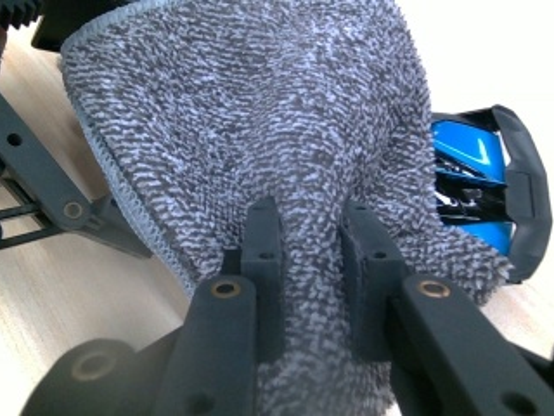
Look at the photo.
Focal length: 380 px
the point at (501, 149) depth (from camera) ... 137 mm
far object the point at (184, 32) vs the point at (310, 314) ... the point at (184, 32)
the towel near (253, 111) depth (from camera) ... 110 mm
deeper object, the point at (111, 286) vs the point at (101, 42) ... the point at (111, 286)
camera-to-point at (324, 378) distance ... 76 mm
